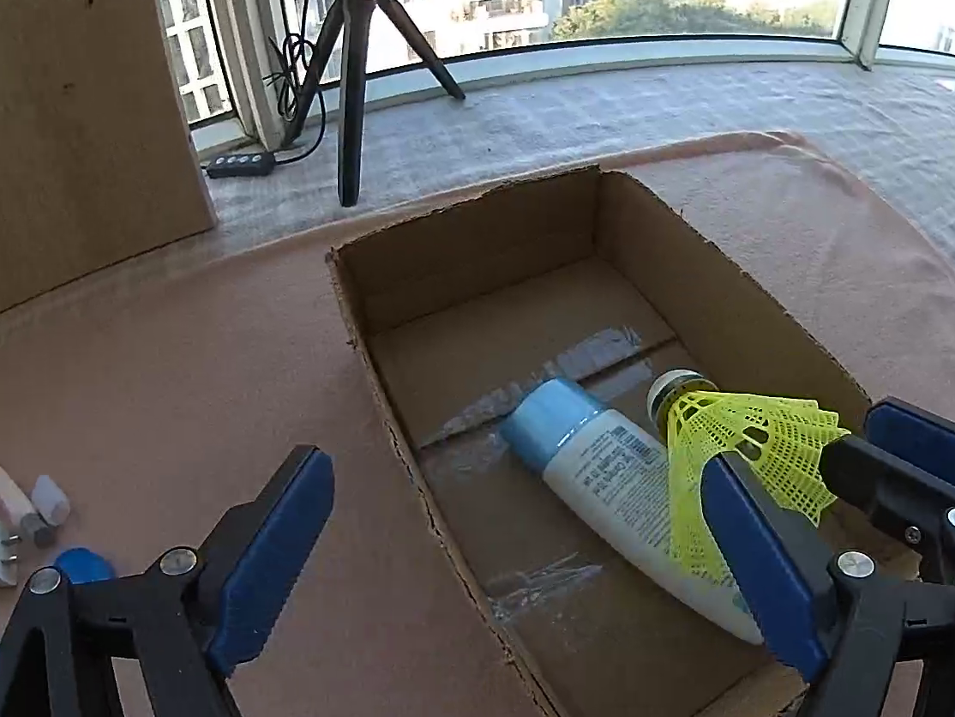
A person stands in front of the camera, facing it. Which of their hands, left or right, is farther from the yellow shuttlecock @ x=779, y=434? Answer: right
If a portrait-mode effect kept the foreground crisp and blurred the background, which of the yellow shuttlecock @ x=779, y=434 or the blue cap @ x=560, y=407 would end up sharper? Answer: the yellow shuttlecock
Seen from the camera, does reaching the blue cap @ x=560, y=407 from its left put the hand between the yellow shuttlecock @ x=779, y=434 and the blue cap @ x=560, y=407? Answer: no
